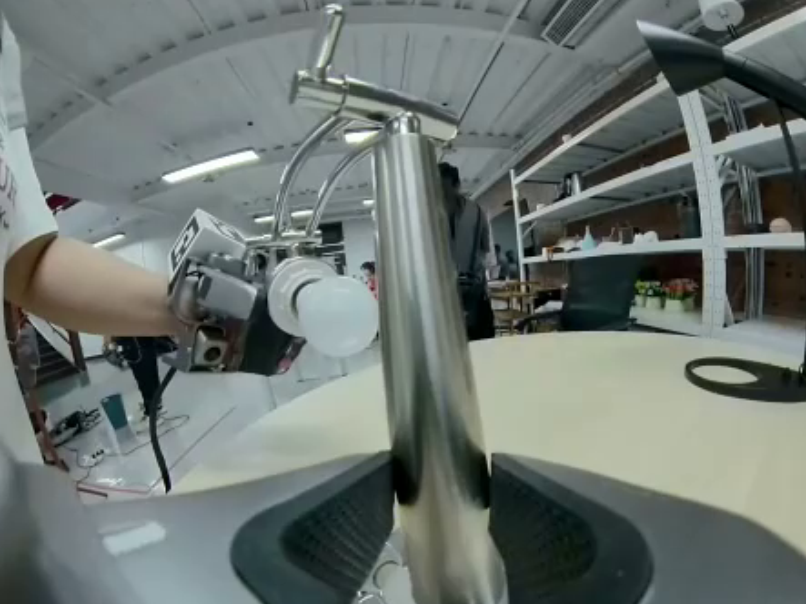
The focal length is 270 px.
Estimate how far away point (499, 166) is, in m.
3.919
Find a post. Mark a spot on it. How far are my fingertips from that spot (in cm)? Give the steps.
Where the fingertips would meet: pixel (425, 452), depth ≈ 10.7 cm
Post: pixel (433, 417), depth ≈ 9.8 cm
Ahead = object depth - fingertip depth = 9.8 - 10.7 = -0.9 cm
Right of the fingertips ≈ 0.4 cm
Down from the fingertips ≈ -1.8 cm
Distance = √(ahead² + right² + down²) = √((-0.9)² + 0.4² + (-1.8)²) = 2.1 cm
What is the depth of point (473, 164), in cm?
420.1
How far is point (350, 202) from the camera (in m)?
3.998
